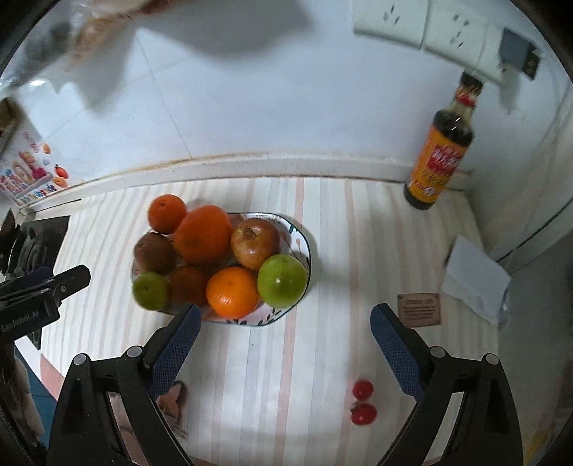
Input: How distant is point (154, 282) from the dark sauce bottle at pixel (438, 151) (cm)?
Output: Estimated: 40.4 cm.
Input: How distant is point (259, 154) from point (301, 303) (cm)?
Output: Estimated: 24.4 cm.
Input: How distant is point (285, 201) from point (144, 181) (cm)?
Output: Estimated: 31.4 cm.
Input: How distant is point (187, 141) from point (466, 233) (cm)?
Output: Estimated: 52.0 cm.
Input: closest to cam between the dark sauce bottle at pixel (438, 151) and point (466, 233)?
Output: Closer: the dark sauce bottle at pixel (438, 151)
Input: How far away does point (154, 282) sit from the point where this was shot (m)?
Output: It's 0.237 m away.
